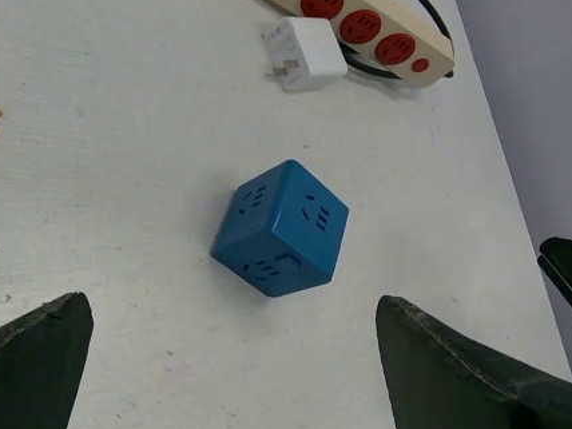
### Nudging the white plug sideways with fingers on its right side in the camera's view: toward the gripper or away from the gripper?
Toward the gripper

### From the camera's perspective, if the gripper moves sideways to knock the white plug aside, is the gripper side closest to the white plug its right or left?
Right

